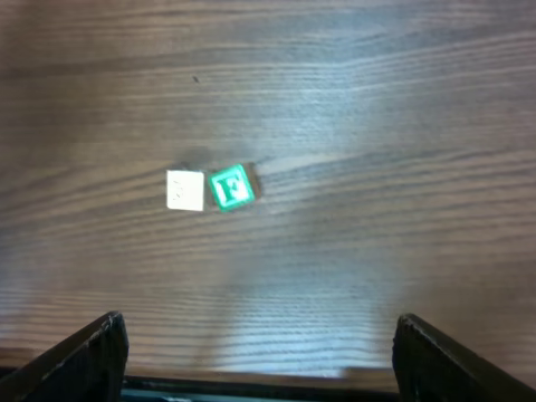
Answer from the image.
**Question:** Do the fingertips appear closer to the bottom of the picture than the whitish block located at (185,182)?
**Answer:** Yes.

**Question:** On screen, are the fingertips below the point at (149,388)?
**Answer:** No.

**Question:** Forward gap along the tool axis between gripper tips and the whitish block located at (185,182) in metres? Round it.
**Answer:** Something like 0.19 m.

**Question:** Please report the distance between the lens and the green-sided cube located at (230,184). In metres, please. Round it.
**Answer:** I'd estimate 0.28 m.

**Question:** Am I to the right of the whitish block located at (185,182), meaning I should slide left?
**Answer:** yes

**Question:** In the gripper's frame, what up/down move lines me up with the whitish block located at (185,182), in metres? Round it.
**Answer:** Move the gripper 0.04 m down.

